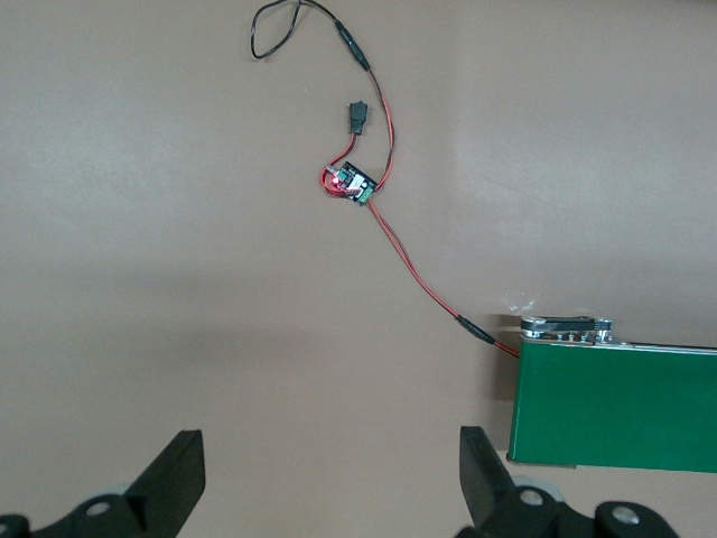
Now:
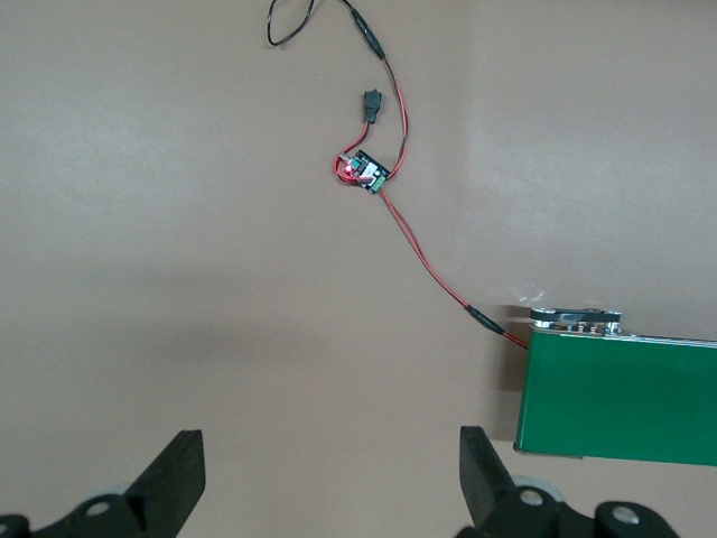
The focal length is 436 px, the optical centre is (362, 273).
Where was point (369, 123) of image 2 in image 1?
[355, 135]
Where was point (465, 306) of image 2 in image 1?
[455, 316]
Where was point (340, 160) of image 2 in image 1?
[326, 173]
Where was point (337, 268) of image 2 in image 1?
[326, 280]
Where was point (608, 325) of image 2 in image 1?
[599, 333]
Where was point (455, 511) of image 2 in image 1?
[449, 518]
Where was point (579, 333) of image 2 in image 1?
[570, 342]
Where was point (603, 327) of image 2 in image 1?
[594, 336]
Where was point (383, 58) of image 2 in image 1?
[368, 70]
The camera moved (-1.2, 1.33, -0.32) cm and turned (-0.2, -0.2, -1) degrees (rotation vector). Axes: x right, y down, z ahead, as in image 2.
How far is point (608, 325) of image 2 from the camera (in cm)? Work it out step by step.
Match in image 1: (599, 333)
Lens distortion: small
Without the rotation = (599, 333) rotated by (0.2, 0.2, 1) degrees = (600, 336)
Parallax in y = 336 − 325 = 11 px
Pixels from centre = 336 − 273 = 63 px
Depth = (focal length × move down − pixels from centre × move ahead) / parallax = (436 × 1.33 − 63 × (-0.32)) / 11 = (579.88 − (-20.16)) / 11 = 600.04 / 11 = 54.5 cm
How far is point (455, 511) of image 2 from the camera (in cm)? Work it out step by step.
Match in image 1: (449, 518)
Lens distortion: small
Without the rotation = (449, 518) rotated by (0.2, 0.2, 1) degrees = (446, 518)
Parallax in x = 446 − 455 = -9 px, too small to triangulate
Estimated depth ≈ 61.1 cm
